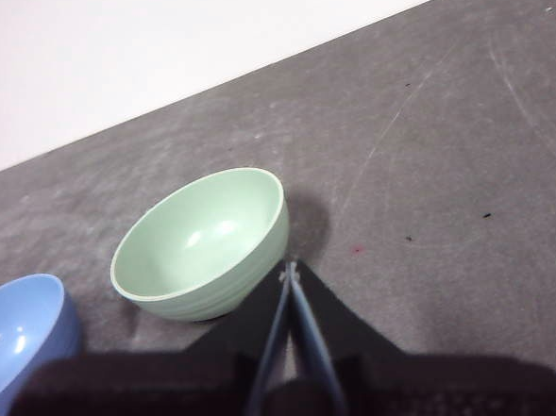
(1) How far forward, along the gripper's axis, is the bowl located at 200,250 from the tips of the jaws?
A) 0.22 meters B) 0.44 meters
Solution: A
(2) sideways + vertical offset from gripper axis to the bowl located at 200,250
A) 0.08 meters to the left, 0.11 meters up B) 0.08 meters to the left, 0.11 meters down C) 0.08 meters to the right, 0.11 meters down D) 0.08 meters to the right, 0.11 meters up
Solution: B
